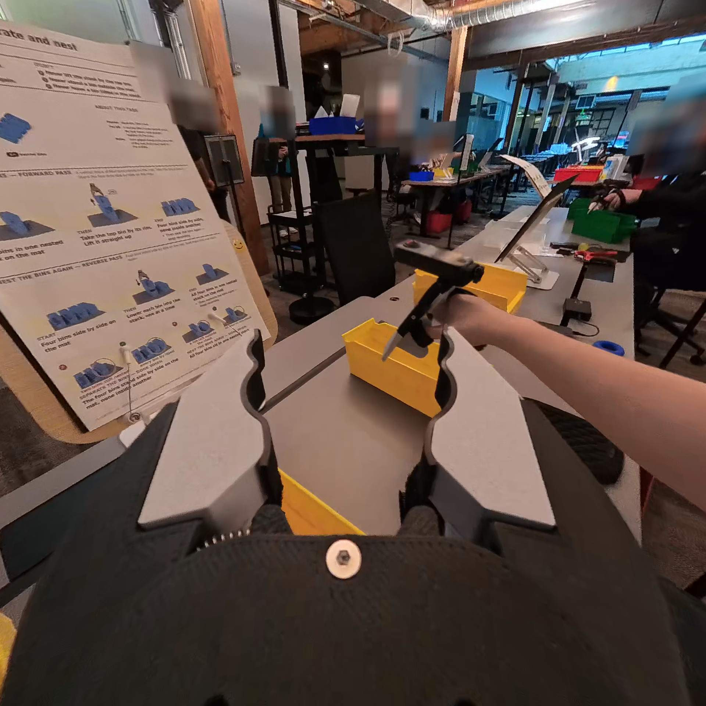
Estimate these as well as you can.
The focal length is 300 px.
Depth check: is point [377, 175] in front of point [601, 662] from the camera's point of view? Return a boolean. False
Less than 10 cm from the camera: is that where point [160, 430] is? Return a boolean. True
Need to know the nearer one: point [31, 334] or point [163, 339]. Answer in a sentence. Comparing point [31, 334] and point [163, 339], the smaller distance from the camera belongs to point [31, 334].
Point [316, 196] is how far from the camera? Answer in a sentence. Point [316, 196] has a depth from the camera of 253.1 cm.
